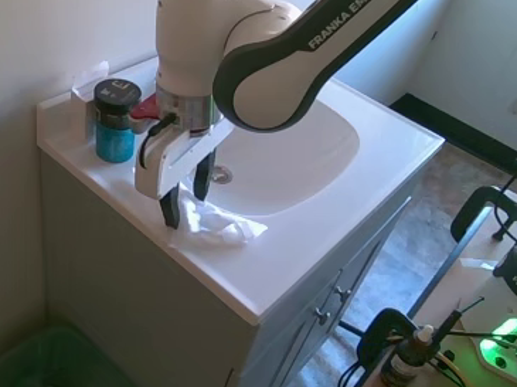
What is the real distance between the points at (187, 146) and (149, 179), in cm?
7.3
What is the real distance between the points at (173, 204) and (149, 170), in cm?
10.0
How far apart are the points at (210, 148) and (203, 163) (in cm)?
4.4
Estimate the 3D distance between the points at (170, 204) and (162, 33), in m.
0.236
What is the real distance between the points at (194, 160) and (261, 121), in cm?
19.6
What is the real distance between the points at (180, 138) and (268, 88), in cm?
17.3
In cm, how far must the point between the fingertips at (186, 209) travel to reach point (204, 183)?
4.7
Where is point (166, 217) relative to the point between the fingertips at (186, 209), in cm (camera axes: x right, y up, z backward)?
-2.8, -1.0, 4.0
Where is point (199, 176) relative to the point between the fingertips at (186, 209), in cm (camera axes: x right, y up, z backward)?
1.9, 4.8, -0.1
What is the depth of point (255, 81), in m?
0.539
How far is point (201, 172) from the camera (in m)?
0.821
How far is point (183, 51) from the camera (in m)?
0.621
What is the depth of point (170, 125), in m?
0.683
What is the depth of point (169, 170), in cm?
69.4
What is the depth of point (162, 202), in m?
0.765
